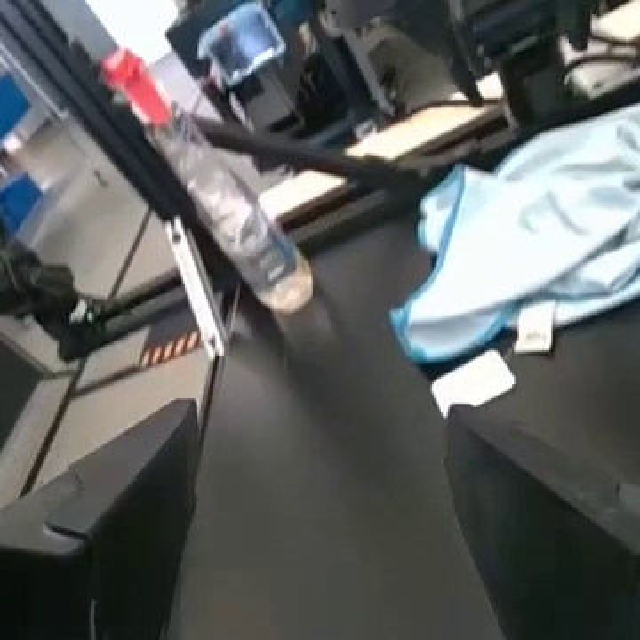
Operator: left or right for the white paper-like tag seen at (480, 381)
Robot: right
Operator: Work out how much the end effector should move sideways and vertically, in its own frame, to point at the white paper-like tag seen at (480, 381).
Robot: 132 millimeters to the right and 118 millimeters down
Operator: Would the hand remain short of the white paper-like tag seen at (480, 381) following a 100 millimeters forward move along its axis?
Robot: yes
